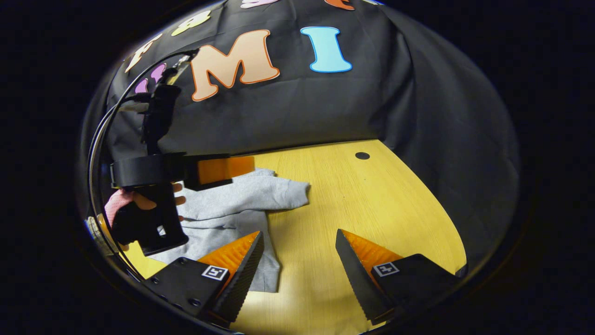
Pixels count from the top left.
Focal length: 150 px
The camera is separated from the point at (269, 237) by 27.9 cm.
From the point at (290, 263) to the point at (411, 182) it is 40.6 cm.
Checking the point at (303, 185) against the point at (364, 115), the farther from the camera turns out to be the point at (364, 115).
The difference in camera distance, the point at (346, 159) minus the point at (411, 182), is 15.3 cm.
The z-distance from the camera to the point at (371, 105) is 53.3 cm.
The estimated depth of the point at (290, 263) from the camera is 23.0 cm.
